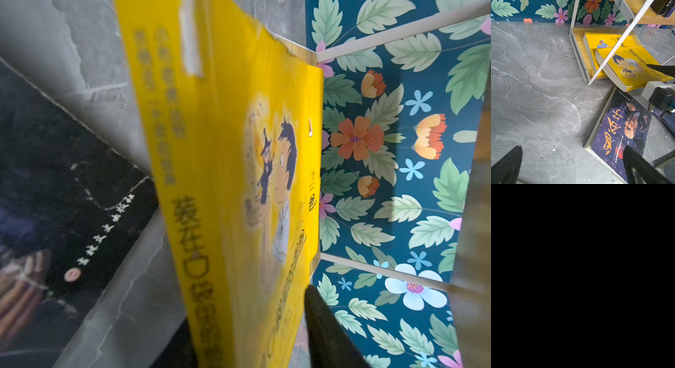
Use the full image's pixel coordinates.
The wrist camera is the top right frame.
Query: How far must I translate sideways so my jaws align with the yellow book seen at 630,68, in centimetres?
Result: right 16.2
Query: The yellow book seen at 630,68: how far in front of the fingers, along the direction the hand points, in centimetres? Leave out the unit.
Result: 21.9
